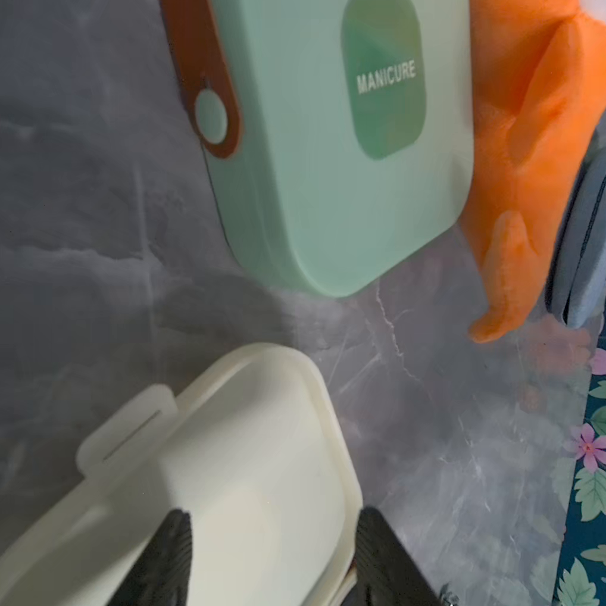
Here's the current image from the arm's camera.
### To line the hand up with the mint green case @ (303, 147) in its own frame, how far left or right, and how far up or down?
right 5 mm, up 75 mm

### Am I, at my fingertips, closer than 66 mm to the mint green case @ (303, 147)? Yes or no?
no

